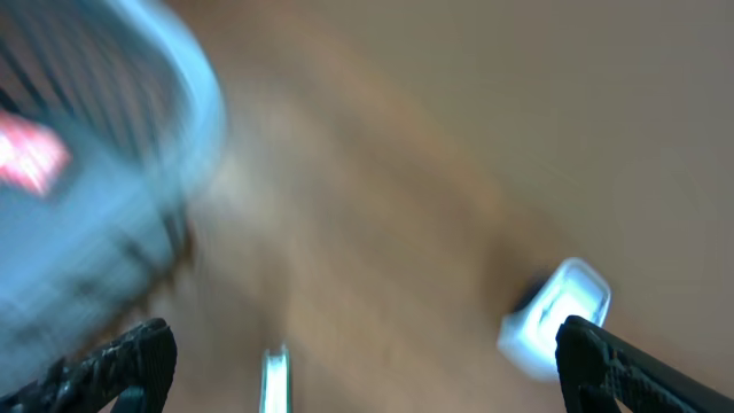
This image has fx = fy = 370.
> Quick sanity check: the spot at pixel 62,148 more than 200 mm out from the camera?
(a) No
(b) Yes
b
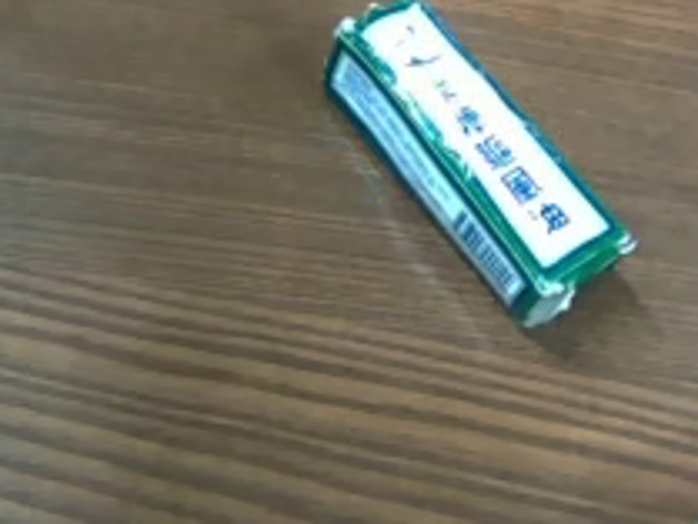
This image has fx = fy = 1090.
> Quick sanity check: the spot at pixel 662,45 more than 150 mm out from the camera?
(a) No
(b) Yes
b
